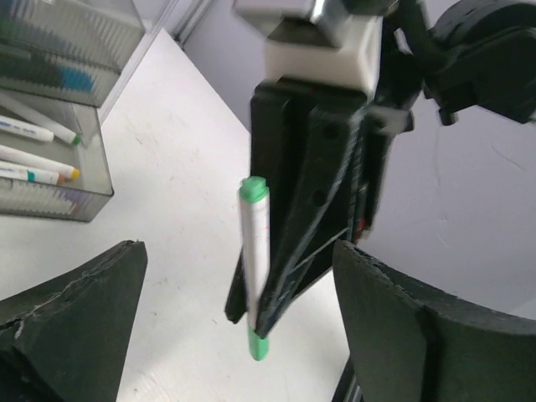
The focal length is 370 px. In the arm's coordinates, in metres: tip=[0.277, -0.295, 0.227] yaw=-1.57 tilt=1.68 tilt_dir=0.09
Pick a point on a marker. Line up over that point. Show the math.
Marker: at (255, 252)
Where the gripper would land: (52, 398)
Error right in the image ≈ 0.021 m
Error up in the image ≈ 0.019 m
Image right, in the arm's axes = (cos(yaw), sin(yaw)) = (cos(-1.57), sin(-1.57)) = (0.001, -1.000)
Image up, in the arm's axes = (-sin(yaw), cos(yaw)) = (1.000, 0.001)
Move = error right × image right + error up × image up = 0.021 × (0.001, -1.000) + 0.019 × (1.000, 0.001) = (0.019, -0.021) m
Target = tip + move = (0.277, -0.295) + (0.019, -0.021) = (0.296, -0.316) m
Distance to move = √(0.019² + (-0.021)²) = 0.028 m
Lined up to begin with (within 0.02 m)? 0.028 ≥ 0.02, so no
